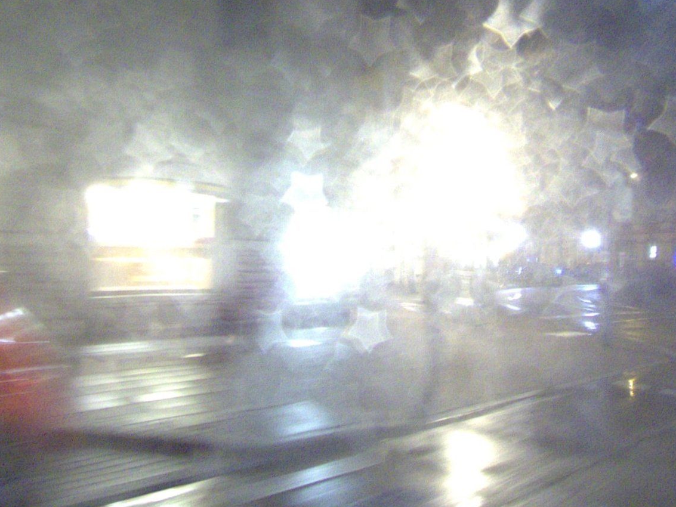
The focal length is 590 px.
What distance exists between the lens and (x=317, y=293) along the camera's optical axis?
12734 millimetres

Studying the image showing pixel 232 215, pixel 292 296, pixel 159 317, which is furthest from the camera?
pixel 292 296

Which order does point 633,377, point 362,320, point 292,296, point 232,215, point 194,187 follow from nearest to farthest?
point 633,377
point 194,187
point 232,215
point 292,296
point 362,320

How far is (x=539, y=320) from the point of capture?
14584 millimetres

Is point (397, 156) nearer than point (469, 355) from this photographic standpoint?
No

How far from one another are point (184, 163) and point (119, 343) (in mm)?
2944

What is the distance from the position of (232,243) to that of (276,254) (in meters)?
0.99

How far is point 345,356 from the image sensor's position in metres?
8.31

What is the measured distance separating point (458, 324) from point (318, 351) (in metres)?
5.16

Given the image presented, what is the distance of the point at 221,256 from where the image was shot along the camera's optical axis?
11.0m

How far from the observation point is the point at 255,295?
11.4 meters

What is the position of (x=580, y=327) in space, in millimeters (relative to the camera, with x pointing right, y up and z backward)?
(5347, -1588, -13584)

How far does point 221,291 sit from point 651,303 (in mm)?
16285

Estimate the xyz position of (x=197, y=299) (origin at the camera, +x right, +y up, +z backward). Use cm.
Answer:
(-256, -81, -1062)

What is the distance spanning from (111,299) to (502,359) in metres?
6.27

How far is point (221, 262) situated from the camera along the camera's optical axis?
11.1m

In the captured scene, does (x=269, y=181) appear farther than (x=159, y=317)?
Yes

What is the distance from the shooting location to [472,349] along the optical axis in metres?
9.76

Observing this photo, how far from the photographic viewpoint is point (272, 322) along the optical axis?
1155 centimetres

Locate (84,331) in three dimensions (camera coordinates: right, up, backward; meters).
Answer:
(-4.17, -1.23, -9.41)

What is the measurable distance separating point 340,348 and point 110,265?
19.7 ft

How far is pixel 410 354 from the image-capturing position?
881 cm
